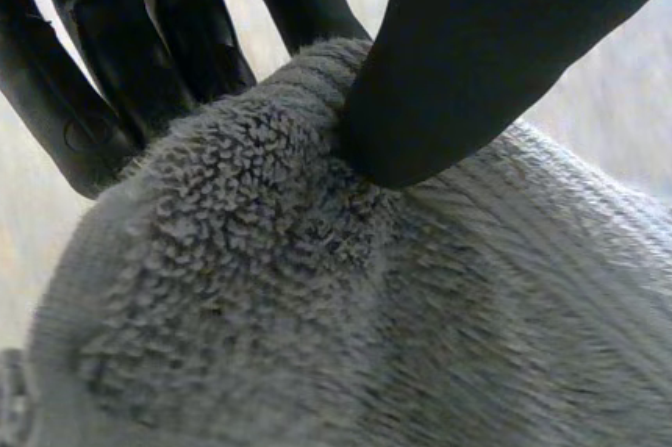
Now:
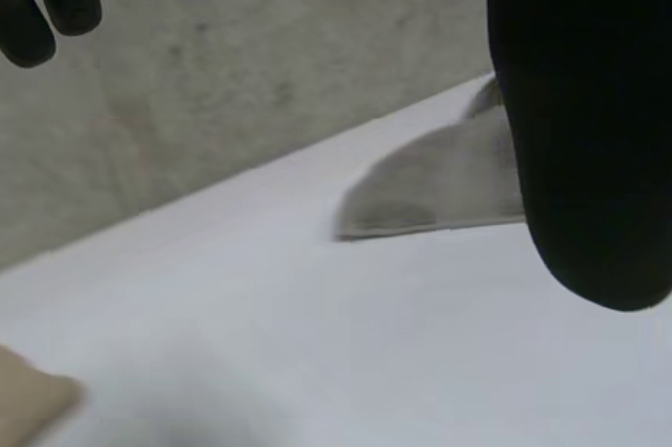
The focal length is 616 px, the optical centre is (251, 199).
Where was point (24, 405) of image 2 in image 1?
out of view
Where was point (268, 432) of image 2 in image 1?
out of view
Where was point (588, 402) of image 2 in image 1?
out of view
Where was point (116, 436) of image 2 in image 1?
out of view
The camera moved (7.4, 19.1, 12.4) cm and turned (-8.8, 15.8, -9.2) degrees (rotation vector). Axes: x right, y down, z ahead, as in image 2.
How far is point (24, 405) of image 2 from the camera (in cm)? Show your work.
In image 1: out of view, so can't triangulate
Estimated depth ≈ 26.5 cm
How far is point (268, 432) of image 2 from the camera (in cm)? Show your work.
In image 1: out of view, so can't triangulate
Estimated depth ≈ 22.2 cm
